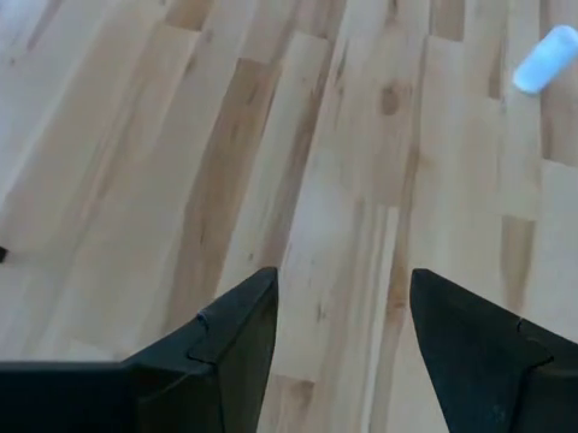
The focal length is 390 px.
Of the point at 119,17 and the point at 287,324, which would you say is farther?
the point at 119,17

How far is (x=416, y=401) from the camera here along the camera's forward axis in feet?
0.93

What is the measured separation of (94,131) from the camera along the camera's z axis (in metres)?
0.35

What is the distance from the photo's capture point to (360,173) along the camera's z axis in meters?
0.35

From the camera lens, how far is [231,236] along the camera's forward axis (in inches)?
12.66

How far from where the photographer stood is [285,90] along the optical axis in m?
0.38

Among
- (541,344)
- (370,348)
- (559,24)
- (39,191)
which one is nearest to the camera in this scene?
(541,344)

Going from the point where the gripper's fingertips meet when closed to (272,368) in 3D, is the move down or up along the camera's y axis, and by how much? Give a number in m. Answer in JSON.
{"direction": "down", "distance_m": 0.092}

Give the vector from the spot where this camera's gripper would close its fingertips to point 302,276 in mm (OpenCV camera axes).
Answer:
(-6, 28, 205)

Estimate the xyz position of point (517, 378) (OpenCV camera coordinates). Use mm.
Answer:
(36, 26, 59)

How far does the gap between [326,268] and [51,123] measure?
0.27 m

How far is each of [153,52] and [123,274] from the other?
21.6 centimetres

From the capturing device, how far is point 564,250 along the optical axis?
1.100 feet

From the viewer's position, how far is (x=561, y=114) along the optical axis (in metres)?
0.39

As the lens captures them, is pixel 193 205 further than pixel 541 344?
Yes

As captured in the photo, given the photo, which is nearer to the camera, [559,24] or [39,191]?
[39,191]

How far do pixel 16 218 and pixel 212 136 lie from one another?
0.17 meters

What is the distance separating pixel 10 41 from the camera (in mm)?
374

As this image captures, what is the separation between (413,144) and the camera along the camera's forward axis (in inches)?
14.39

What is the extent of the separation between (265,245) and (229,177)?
69mm

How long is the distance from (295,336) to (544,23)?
1.494 ft

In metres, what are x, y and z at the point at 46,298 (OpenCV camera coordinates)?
(-0.177, 0.061, 0.296)

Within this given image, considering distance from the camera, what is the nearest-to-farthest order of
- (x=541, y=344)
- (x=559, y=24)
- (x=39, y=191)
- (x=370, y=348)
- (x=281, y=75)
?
(x=541, y=344) → (x=370, y=348) → (x=39, y=191) → (x=281, y=75) → (x=559, y=24)

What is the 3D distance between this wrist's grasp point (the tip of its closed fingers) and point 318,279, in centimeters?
20.6

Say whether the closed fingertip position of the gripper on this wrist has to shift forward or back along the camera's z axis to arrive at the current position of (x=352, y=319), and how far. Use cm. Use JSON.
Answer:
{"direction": "forward", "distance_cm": 19.4}

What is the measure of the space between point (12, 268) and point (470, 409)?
13.08 inches

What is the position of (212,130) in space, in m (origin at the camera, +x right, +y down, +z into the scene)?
(-0.068, -0.077, 0.356)
